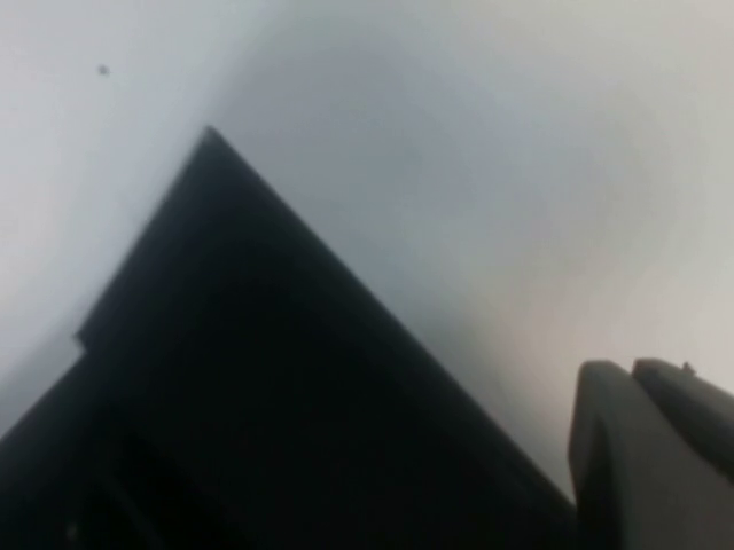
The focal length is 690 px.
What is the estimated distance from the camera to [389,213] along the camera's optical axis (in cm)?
23.1

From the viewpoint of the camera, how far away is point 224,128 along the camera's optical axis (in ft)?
0.80

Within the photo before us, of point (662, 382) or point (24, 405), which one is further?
point (24, 405)

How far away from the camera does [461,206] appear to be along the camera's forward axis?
0.23m

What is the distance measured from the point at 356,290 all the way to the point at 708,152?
4.63 inches

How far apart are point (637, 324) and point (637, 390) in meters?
0.13

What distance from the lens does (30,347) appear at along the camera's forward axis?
247 mm

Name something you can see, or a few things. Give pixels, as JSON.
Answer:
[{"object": "lid", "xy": [229, 389]}]

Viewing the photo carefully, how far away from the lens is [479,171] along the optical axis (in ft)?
0.74

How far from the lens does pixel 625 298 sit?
0.717 feet

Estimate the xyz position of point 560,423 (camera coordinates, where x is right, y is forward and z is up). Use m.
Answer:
(0.062, 0.222, -0.042)

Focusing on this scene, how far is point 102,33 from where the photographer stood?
0.814 ft

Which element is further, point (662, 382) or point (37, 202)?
point (37, 202)

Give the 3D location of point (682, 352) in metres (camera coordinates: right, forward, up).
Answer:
(0.097, 0.215, -0.019)

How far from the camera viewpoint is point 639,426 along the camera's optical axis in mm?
86

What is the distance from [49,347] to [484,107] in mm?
171

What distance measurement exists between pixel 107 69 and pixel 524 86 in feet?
0.47
